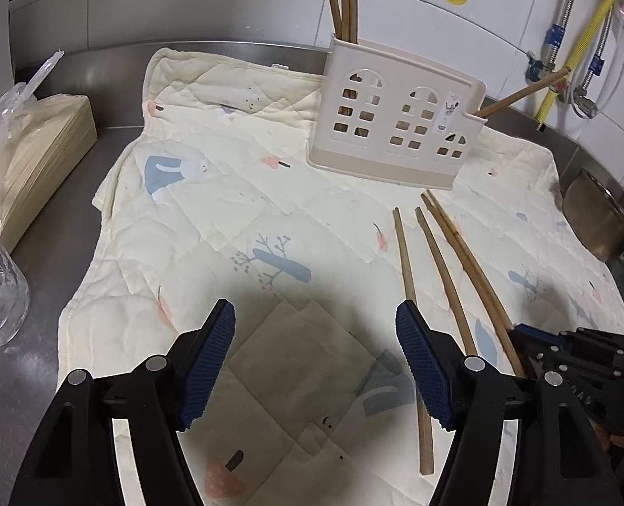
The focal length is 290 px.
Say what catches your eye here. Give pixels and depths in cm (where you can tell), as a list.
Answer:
- grey stainless-steel counter (41, 265)
- white ceramic wall tiles (227, 3): 25.2 cm
- cream quilted cloth mat (227, 188): 26.2 cm

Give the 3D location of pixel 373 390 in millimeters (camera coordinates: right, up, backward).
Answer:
(38, -88, -168)

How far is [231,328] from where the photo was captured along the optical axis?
0.371 ft

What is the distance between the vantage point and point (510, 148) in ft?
1.372

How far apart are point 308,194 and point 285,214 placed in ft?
0.131

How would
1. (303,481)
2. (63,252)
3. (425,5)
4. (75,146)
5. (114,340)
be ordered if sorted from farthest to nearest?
(425,5)
(75,146)
(63,252)
(114,340)
(303,481)

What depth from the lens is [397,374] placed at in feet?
0.584

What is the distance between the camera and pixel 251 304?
0.194 metres

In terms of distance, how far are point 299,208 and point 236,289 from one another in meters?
0.104

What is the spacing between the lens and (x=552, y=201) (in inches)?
16.62

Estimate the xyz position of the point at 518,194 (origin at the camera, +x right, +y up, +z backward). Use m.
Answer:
(0.347, 0.092, -0.397)

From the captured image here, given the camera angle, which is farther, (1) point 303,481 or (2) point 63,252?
(2) point 63,252

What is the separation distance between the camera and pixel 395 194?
312mm

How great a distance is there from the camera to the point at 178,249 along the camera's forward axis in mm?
209

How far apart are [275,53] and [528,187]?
485 millimetres

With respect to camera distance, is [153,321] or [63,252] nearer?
[153,321]

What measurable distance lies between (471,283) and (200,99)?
36.2 centimetres

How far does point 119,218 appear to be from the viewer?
0.689 feet
